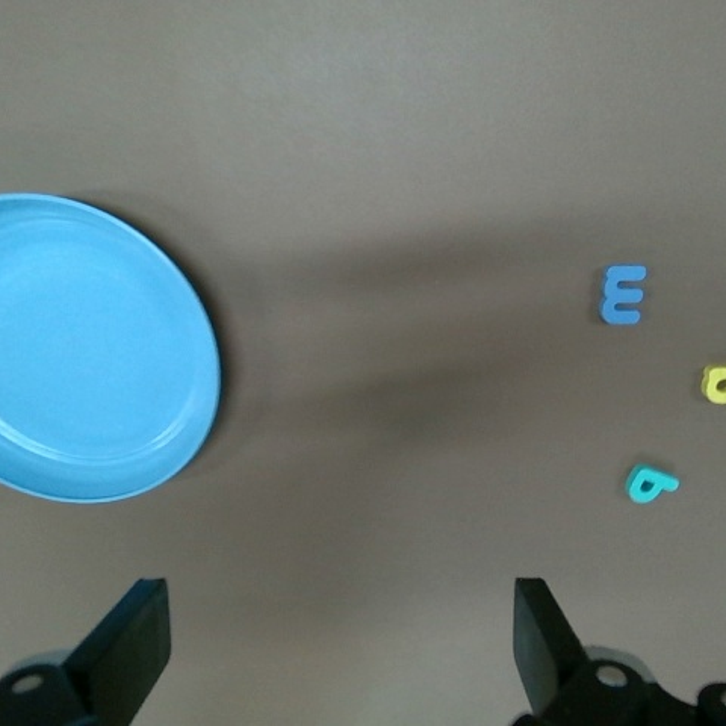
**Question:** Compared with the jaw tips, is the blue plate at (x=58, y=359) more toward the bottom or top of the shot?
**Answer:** top

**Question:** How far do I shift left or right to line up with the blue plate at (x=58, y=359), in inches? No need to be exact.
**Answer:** left: 8

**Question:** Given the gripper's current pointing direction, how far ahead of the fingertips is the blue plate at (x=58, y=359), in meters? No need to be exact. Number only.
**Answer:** 0.21

